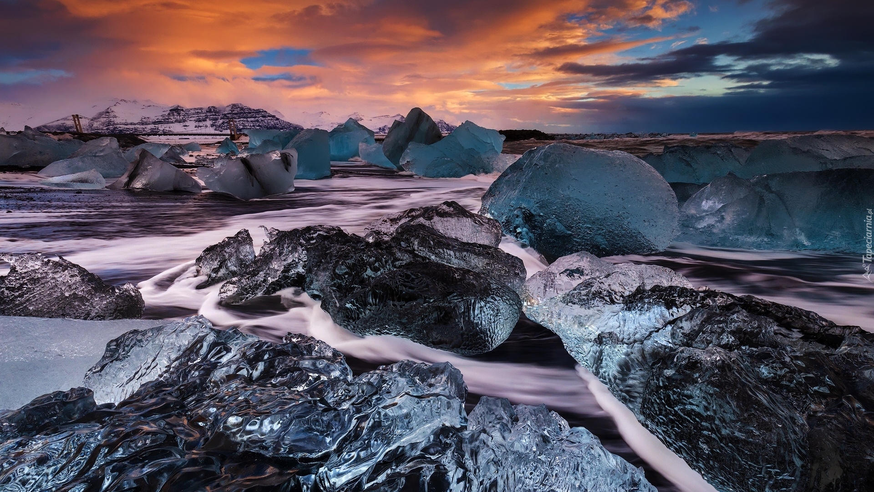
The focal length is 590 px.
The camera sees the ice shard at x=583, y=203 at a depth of 142 in.
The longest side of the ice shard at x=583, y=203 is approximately 47 in.
